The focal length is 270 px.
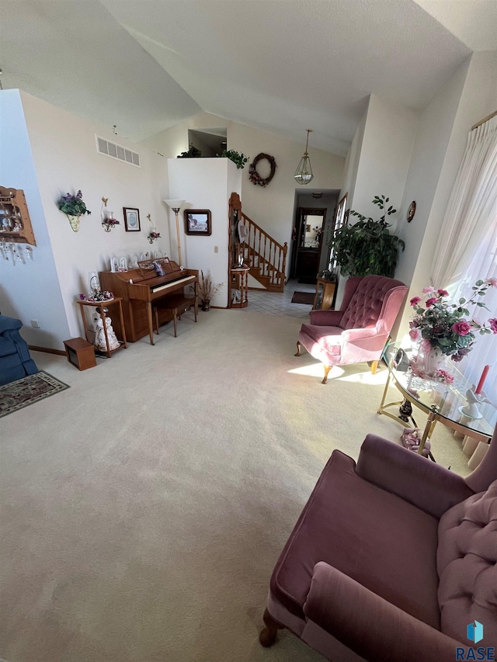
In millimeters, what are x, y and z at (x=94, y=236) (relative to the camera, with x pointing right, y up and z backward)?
(-1892, 1163, -3330)

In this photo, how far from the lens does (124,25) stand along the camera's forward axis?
3098 millimetres

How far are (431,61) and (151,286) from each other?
3.57m

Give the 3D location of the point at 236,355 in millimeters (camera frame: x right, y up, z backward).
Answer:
(-154, -308, -3473)

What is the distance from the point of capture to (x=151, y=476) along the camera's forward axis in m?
1.77

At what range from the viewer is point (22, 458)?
73.2 inches

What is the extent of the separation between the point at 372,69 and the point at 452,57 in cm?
65

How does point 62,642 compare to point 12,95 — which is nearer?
point 62,642

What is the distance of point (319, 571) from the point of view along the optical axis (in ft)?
2.72

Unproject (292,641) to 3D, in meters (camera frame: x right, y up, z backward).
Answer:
(0.18, -1.26, -1.10)

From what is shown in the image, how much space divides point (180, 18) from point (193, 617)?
14.9ft

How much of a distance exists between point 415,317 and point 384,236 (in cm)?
188

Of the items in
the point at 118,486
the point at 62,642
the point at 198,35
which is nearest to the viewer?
the point at 62,642

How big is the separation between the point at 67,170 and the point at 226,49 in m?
2.14

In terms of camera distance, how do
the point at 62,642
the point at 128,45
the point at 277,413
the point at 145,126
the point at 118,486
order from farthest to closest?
the point at 145,126
the point at 128,45
the point at 277,413
the point at 118,486
the point at 62,642

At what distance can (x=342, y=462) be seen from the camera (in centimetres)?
135

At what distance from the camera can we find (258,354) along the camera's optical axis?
3508 mm

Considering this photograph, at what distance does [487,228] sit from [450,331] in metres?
1.05

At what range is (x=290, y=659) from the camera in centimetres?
105

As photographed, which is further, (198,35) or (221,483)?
(198,35)

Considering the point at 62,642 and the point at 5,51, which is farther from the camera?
the point at 5,51

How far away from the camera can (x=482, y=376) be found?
1642 mm

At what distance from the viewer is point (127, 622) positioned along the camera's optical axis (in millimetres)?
1126
